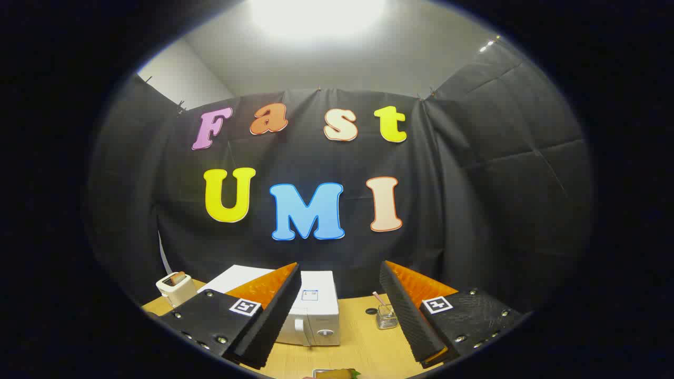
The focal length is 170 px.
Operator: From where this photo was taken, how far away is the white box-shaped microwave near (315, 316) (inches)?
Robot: 12.2 inches
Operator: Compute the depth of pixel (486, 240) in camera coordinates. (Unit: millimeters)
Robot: 551 millimeters
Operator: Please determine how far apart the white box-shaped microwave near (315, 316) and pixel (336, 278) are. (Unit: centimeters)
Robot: 47.9 centimeters
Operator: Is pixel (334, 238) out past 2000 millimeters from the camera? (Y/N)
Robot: N
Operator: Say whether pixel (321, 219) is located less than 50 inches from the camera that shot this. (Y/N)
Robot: Y
